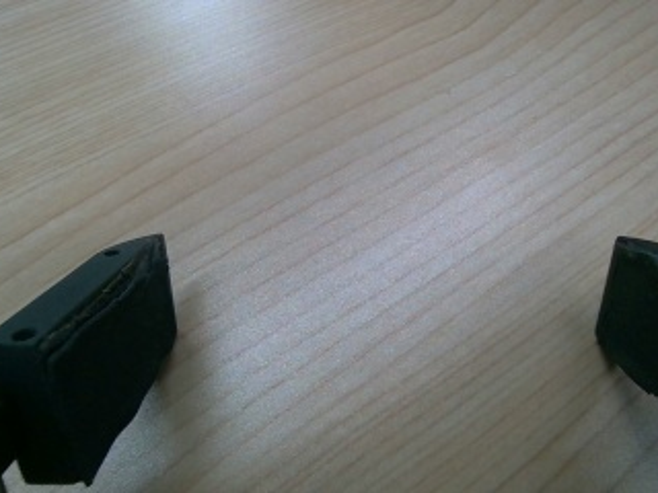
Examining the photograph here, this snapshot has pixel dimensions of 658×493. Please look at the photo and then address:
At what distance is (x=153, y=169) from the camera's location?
0.379ft

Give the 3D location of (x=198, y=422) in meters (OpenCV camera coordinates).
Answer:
(-0.026, 0.035, 0.090)

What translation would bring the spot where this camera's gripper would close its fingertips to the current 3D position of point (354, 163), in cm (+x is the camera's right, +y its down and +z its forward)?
(-0.6, -2.9, 0.2)

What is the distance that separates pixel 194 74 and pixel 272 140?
0.111ft

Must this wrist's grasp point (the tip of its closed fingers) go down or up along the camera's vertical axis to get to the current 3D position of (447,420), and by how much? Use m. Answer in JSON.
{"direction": "down", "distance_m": 0.027}

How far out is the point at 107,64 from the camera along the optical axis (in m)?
0.132

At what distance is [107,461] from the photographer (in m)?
0.088

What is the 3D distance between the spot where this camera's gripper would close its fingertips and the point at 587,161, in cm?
6.2

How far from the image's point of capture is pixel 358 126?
12.0 centimetres

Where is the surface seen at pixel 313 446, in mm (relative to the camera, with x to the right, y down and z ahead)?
(-3, 39, 87)

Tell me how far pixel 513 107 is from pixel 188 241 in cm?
9.3

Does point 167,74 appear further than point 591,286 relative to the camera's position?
Yes

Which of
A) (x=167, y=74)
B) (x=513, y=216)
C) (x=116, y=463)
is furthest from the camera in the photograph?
(x=167, y=74)

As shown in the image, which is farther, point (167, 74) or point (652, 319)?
point (167, 74)

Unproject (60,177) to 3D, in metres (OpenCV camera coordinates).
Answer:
(-0.069, -0.018, 0.115)

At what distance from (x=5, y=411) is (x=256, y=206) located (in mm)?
65

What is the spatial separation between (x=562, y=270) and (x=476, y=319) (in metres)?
0.024

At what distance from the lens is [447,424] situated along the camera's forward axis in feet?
0.289

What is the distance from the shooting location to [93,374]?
0.064m

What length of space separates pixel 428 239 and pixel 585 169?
0.152 ft

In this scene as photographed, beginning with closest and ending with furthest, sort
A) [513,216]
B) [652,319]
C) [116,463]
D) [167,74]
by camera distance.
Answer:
[652,319] → [116,463] → [513,216] → [167,74]

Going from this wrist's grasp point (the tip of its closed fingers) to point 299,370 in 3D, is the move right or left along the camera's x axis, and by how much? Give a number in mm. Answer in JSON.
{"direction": "left", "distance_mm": 18}

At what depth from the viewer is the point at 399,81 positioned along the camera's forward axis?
0.126 m

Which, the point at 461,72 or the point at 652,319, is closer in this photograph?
the point at 652,319

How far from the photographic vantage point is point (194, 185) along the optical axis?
113 millimetres

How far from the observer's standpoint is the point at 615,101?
0.121 m

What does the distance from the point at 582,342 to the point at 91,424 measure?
94 mm
